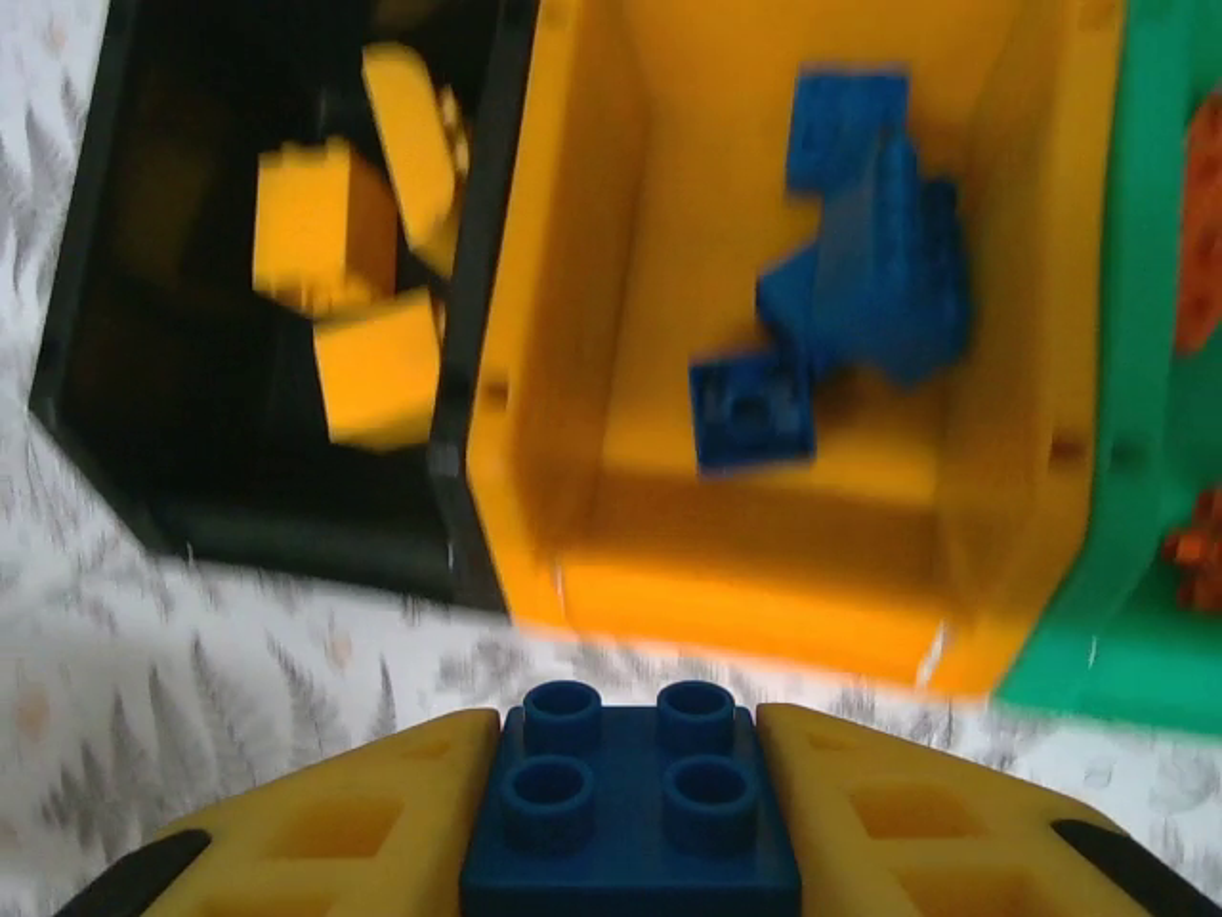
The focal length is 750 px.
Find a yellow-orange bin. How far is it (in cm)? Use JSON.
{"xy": [905, 558], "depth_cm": 21.0}
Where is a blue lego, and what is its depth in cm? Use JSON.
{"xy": [753, 411], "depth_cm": 20.0}
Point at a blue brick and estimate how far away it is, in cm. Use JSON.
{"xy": [842, 106], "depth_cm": 20.8}
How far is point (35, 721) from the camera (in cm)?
26.7
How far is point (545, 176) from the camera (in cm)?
16.3
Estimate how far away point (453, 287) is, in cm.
16.5
